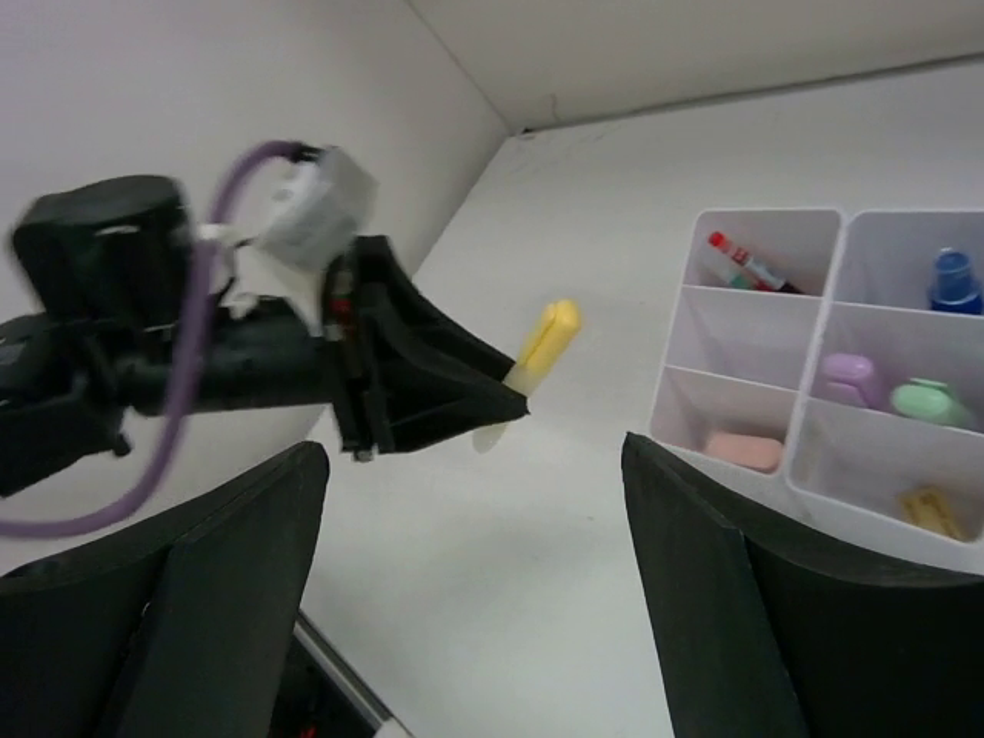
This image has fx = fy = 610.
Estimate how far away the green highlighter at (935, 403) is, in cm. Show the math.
True size ≈ 1.8 cm
Edges: (931, 421), (940, 384)
Size in pixels = √((940 − 931)² + (421 − 384)²) = 38 px
Distance = focal length × true size ÷ size in pixels = 610 × 1.8 ÷ 38 = 28.9 cm
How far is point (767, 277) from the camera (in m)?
0.397
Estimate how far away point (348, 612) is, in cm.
58.8
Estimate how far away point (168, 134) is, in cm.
69.1
